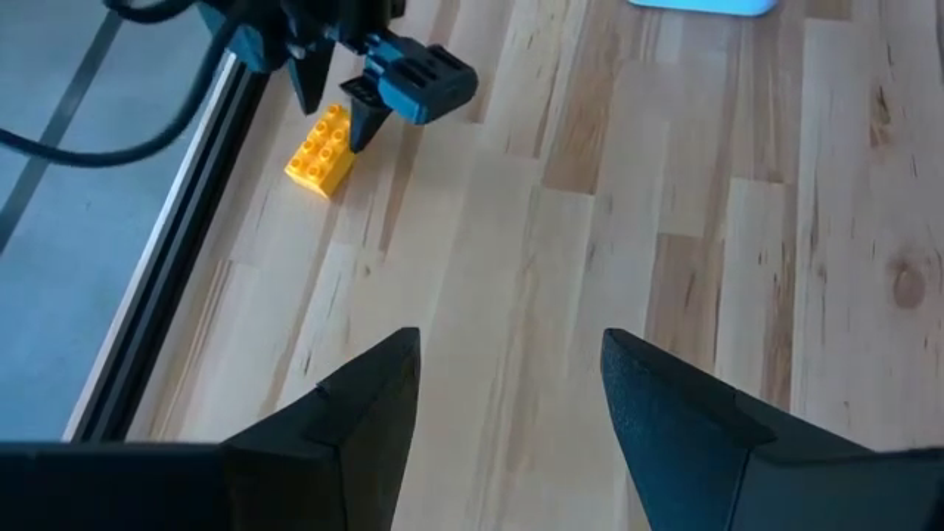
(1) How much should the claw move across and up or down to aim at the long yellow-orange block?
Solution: left 122 millimeters and up 10 millimeters
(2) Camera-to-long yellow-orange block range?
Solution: 339 millimeters
